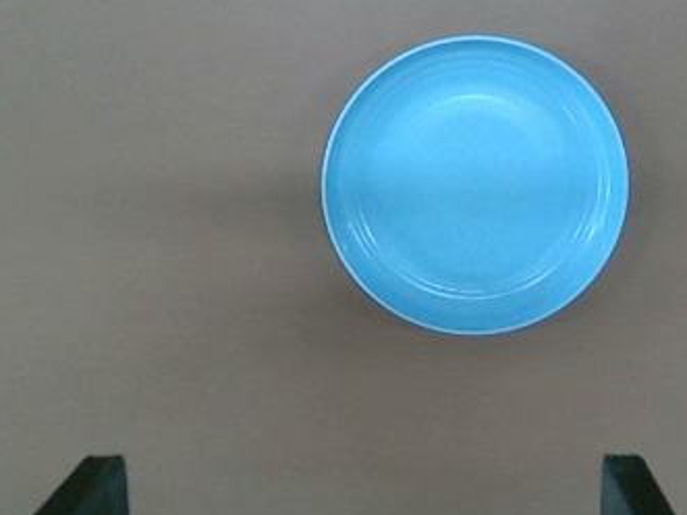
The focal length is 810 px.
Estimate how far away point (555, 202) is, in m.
0.534
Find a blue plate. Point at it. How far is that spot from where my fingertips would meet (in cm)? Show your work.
Where the fingertips would meet: at (366, 473), depth ≈ 16.4 cm
Blue plate: at (478, 179), depth ≈ 53.4 cm
Ahead = object depth − fingertip depth = 53.4 − 16.4 = 37.0 cm
Right of the fingertips ≈ 5.1 cm
Down from the fingertips ≈ -5.5 cm
Total distance = √(ahead² + right² + down²) = √(37.0² + 5.1² + (-5.5)²) = 37.8 cm
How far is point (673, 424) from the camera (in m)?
0.571
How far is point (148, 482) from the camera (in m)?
0.587
